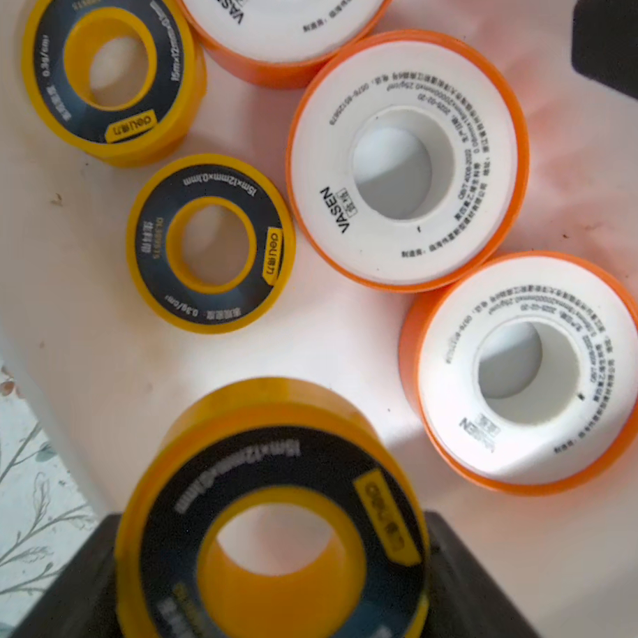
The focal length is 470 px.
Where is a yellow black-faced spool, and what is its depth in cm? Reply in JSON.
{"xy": [225, 629], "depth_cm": 7.4}
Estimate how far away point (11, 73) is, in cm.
15.6
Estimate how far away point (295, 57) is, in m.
0.143
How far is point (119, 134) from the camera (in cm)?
15.2
